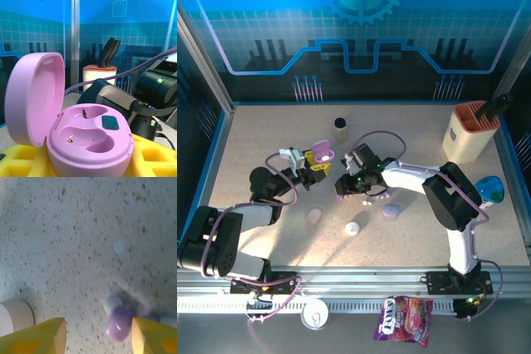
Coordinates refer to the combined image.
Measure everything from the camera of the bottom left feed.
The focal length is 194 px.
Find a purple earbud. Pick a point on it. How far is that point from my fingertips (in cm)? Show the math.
Where the fingertips would meet: pixel (98, 327), depth ~ 9.3 cm
Purple earbud: pixel (119, 323), depth ~ 11.1 cm
Forward = object depth - fingertip depth = 11.1 - 9.3 = 1.8 cm
Right of the fingertips ~ 1.2 cm
Down from the fingertips ~ 0.4 cm
Total distance = sqrt(forward**2 + right**2 + down**2) = sqrt(1.8**2 + 1.2**2 + 0.4**2) = 2.2 cm
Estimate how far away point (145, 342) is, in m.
0.070
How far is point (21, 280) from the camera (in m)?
0.187
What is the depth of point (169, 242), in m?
0.105
